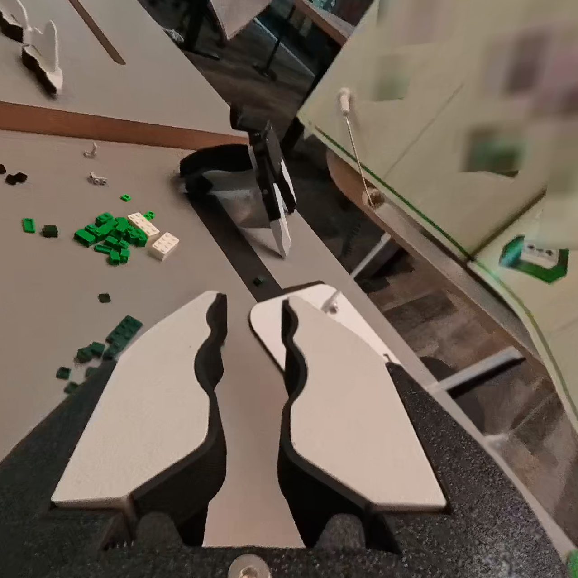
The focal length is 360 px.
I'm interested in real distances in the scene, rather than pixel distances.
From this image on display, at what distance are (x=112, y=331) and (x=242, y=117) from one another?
296 mm

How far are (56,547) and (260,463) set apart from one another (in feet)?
0.83

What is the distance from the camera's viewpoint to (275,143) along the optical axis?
1.533 ft

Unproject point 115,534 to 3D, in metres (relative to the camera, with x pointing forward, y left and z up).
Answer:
(0.053, 0.029, -0.040)

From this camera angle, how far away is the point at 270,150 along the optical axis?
0.44 metres

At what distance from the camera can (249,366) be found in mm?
339

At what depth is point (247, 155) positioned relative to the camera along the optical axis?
446mm

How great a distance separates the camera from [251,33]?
418.3 cm

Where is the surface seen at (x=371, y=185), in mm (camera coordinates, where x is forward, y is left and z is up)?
(305, -62, 79)

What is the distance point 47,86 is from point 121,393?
1.562ft

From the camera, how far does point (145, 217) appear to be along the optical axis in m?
0.39

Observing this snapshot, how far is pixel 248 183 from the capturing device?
47.9 cm

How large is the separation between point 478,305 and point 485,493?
24.2 centimetres

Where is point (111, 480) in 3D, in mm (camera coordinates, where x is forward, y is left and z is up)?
(59, 32, -34)

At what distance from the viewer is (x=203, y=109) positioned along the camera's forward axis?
0.59 meters

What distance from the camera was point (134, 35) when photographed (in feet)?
2.14
